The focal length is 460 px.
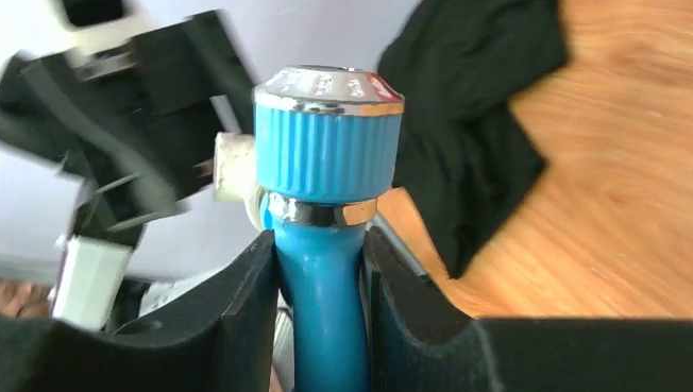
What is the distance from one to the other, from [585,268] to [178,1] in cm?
61.9

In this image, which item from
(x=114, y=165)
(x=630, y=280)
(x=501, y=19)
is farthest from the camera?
(x=501, y=19)

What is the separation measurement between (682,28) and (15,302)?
0.904 m

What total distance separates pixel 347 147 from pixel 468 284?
0.387m

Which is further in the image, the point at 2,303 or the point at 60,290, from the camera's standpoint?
the point at 2,303

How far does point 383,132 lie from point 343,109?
0.012 meters

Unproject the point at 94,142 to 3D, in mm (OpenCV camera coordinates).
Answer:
(-128, -27, 228)

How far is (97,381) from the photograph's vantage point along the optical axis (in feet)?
0.130

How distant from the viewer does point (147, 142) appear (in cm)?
22.3

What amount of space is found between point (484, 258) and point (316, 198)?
371 millimetres

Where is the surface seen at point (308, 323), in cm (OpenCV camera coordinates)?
(-0.9, 3.2, 11.5)

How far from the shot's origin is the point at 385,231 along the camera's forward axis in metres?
0.633

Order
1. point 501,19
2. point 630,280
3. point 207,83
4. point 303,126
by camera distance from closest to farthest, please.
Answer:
1. point 303,126
2. point 207,83
3. point 630,280
4. point 501,19

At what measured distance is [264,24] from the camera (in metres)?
0.694

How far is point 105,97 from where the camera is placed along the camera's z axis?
0.786 feet

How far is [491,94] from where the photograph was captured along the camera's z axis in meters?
0.460

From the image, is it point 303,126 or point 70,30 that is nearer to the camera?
point 303,126

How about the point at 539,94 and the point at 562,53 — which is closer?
the point at 562,53

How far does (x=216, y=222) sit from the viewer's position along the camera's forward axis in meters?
0.802

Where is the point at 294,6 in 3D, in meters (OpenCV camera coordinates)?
(-0.080, -0.293, 0.696)

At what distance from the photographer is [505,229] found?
0.429 meters

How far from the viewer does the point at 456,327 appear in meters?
0.075
